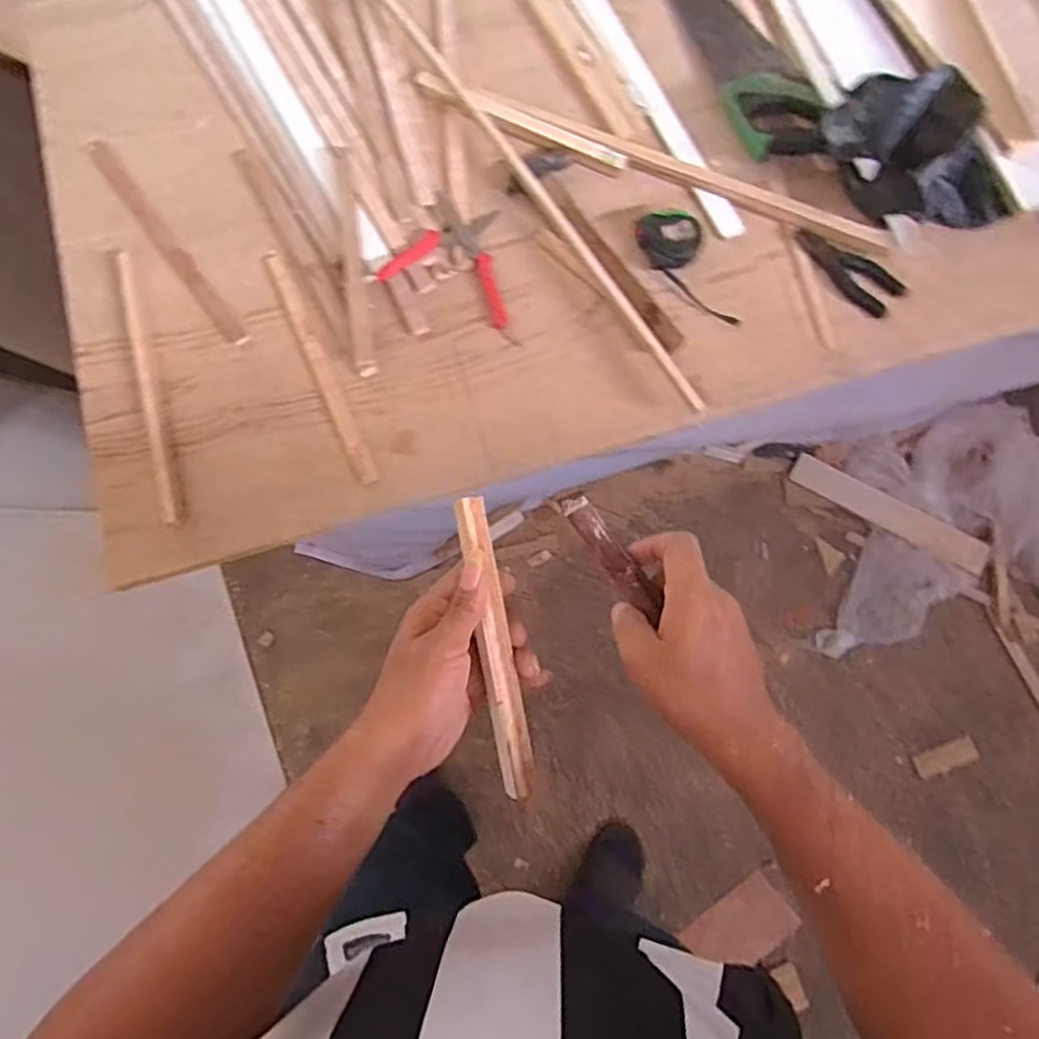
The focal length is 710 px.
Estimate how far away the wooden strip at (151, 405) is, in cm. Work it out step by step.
Edge pixels: (122, 250), (174, 525)
Actual span across the line of sight ~ 32.4 cm
Span in pixels = sqrt((174 - 122)**2 + (525 - 250)**2) = 280 px
Depth = focal length * actual span / span in pixels = 710 * 32.4 / 280 = 82.2 cm
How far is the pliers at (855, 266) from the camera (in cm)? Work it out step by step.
Edge pixels: (794, 237), (887, 307)
Actual span across the line of sight ~ 14.1 cm
Span in pixels = sqrt((887 - 794)**2 + (307 - 237)**2) = 116 px
Depth = focal length * actual span / span in pixels = 710 * 14.1 / 116 = 86.3 cm
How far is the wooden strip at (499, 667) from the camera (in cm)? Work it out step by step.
Edge pixels: (467, 496), (524, 799)
Actual span across the line of sight ~ 21.2 cm
Span in pixels = sqrt((524 - 467)**2 + (799 - 496)**2) = 308 px
Depth = focal length * actual span / span in pixels = 710 * 21.2 / 308 = 48.9 cm
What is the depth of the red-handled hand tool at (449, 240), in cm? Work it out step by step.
Edge pixels: (374, 271), (508, 326)
Actual span across the line of sight ~ 17.5 cm
Span in pixels = sqrt((508 - 374)**2 + (326 - 271)**2) = 145 px
Depth = focal length * actual span / span in pixels = 710 * 17.5 / 145 = 85.7 cm
